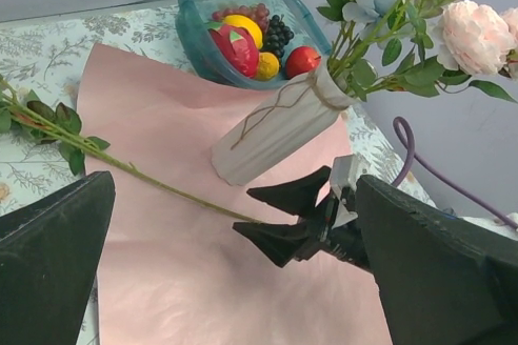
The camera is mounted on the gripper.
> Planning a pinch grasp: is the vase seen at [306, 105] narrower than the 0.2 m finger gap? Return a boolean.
True
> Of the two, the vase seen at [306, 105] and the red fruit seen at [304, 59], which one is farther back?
The red fruit
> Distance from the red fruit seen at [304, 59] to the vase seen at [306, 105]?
366 mm
